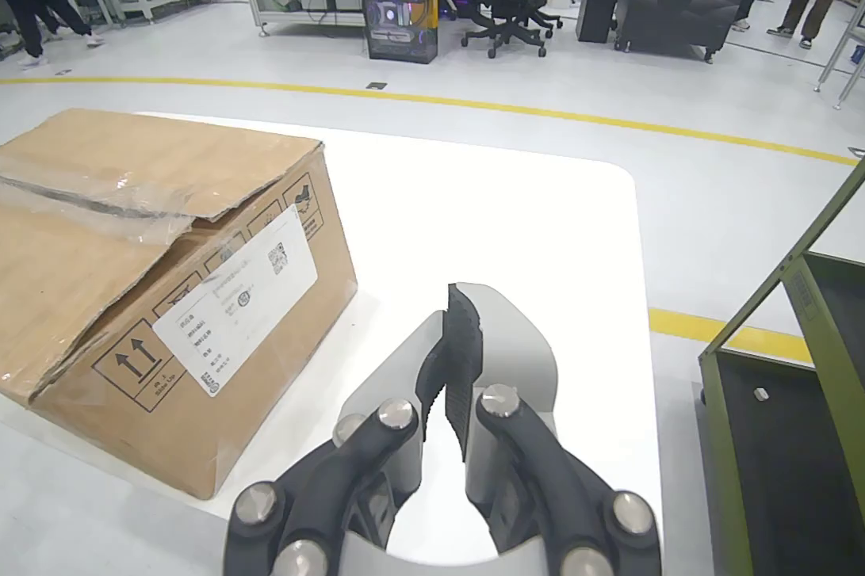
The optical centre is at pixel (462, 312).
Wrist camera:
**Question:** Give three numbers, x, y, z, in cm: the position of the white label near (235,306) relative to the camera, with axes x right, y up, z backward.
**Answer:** -14.3, 1.0, -25.9

